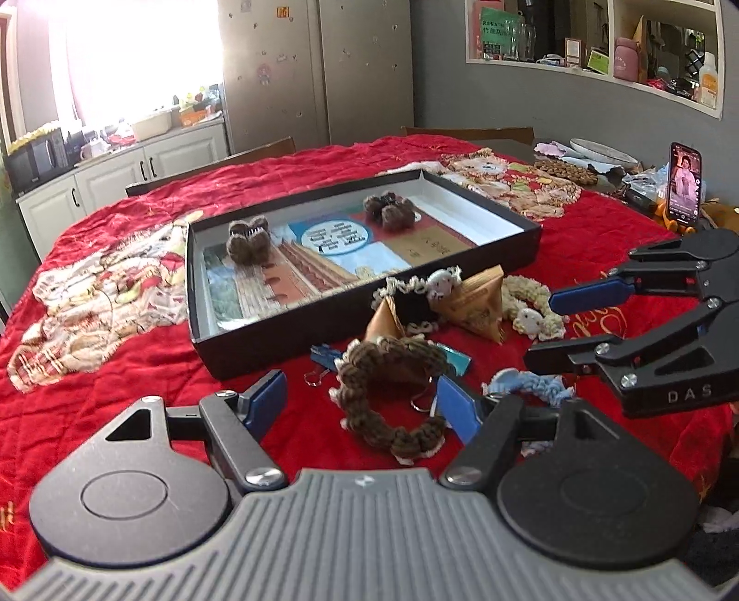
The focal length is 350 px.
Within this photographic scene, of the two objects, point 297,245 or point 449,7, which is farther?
point 449,7

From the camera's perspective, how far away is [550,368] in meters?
0.163

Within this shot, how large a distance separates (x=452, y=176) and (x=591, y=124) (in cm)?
72.2

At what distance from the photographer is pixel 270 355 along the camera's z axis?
9.04 inches

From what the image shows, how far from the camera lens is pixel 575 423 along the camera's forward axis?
81 millimetres

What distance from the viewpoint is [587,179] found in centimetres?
59.1

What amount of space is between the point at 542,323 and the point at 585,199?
14.78 inches

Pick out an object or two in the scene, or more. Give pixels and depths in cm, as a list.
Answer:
- brown crochet scrunchie (392, 392): 20.8 cm

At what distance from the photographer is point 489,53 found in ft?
3.556

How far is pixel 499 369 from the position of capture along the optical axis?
0.219 meters

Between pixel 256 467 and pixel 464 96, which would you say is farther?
pixel 464 96

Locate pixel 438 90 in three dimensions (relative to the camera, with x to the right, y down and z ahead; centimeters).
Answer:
(35.1, -99.1, 144.8)

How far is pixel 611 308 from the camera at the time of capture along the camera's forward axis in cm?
25.7

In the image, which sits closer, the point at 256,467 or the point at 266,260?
the point at 256,467

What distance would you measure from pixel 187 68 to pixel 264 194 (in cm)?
190.4

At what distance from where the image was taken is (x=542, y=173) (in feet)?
1.834

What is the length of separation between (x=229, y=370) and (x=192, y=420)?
0.135 meters

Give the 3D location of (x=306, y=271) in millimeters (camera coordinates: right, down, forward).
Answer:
(-56, -21, 321)
